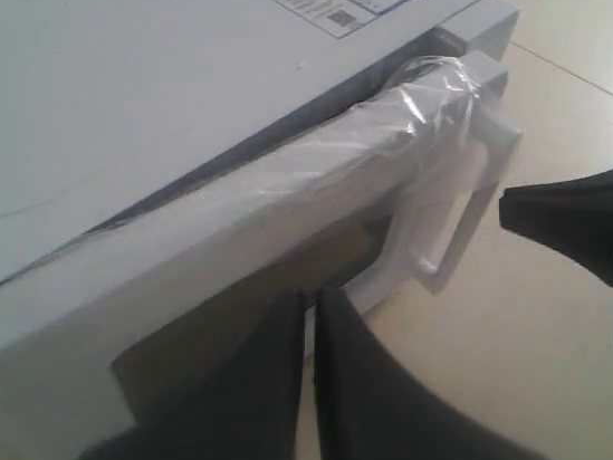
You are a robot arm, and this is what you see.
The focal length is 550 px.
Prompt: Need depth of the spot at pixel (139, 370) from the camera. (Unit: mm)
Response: About 304 mm from the camera.

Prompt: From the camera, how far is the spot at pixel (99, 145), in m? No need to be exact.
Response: 0.29 m.

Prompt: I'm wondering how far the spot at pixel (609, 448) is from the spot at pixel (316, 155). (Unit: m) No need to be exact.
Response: It's about 0.37 m.

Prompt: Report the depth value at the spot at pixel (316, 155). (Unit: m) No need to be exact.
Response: Its depth is about 0.30 m.

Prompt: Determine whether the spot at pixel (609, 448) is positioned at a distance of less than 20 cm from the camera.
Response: no

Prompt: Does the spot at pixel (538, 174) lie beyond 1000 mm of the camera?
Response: no

